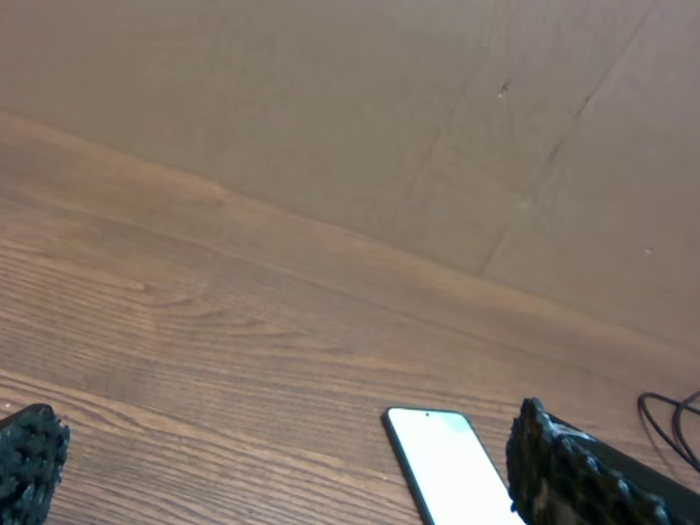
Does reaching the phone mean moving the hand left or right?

Right

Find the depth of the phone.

32.3 cm

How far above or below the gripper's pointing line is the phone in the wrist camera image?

20.1 cm down

